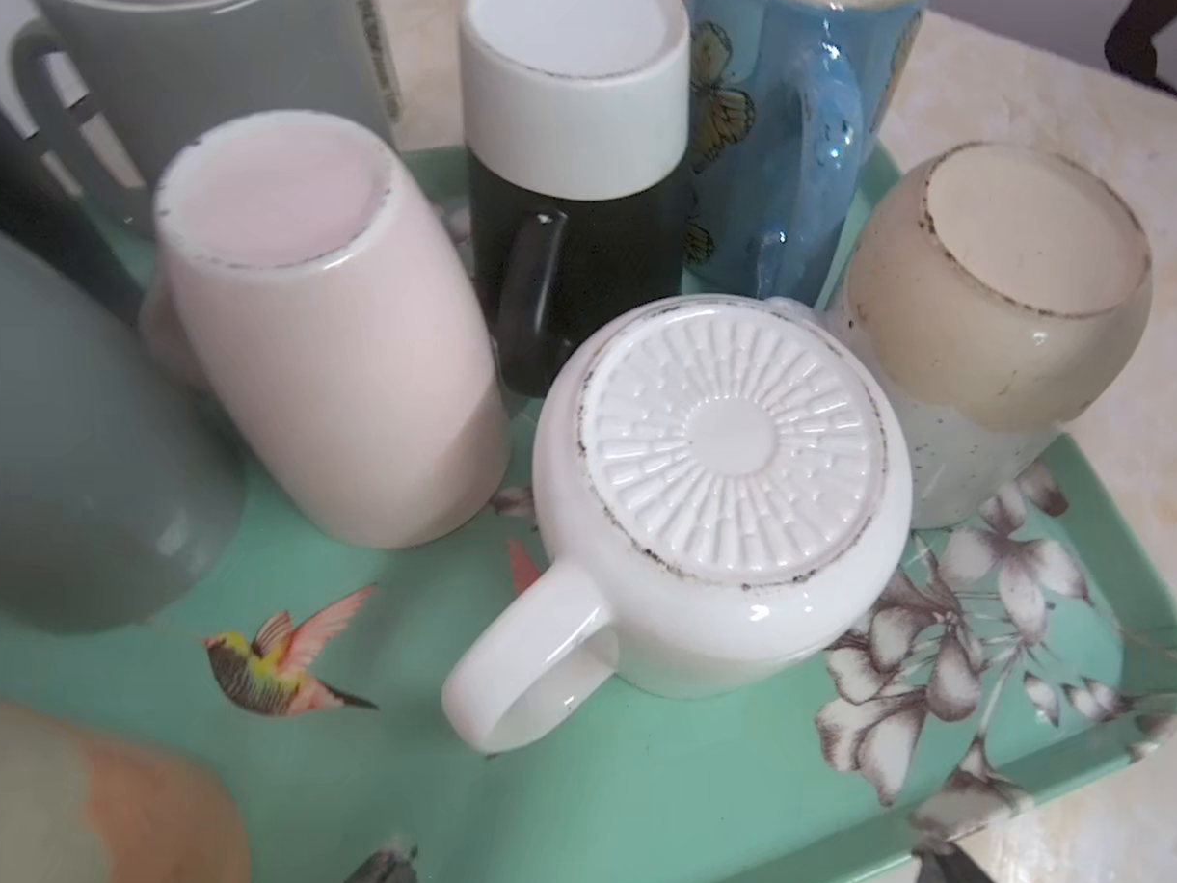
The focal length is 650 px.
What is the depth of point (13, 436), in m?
0.150
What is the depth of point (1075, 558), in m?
0.249
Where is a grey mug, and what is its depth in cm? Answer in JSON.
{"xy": [189, 47], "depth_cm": 16.0}
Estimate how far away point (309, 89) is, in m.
0.180
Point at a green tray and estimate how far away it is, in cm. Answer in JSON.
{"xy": [606, 850], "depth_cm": 19.2}
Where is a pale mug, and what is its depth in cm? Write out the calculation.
Pixel: (992, 296)
Edges: (872, 214), (1072, 418)
Size in the image = √((1072 − 872)² + (418 − 214)²) = 286 px
Real size ≈ 8.1 cm
Distance = focal length × real size / size in the image = 650 × 8.1 / 286 = 18.4 cm
